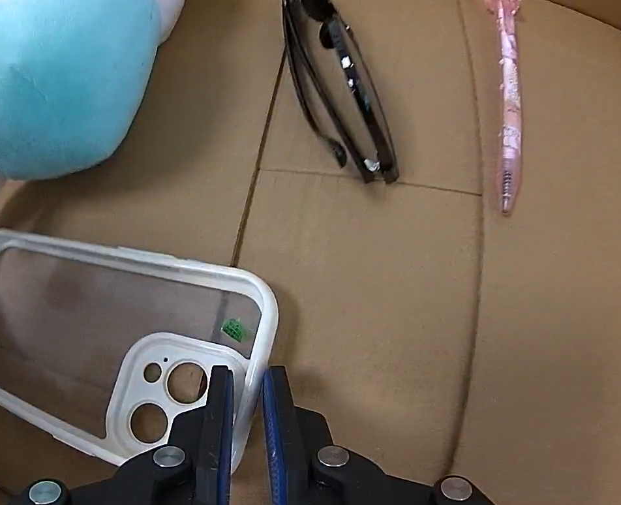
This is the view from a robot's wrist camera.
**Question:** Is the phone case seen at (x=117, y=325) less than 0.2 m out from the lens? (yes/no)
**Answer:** Yes.

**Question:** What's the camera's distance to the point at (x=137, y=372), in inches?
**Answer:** Approx. 5.1 in.

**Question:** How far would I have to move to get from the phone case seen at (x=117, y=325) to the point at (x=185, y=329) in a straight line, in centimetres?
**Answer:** Approx. 2.9 cm.

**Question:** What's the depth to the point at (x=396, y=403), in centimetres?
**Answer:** Approx. 12.8 cm.

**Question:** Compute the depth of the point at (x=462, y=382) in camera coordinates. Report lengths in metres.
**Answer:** Approx. 0.129 m.

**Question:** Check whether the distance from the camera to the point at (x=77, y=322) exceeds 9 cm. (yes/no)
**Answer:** Yes.

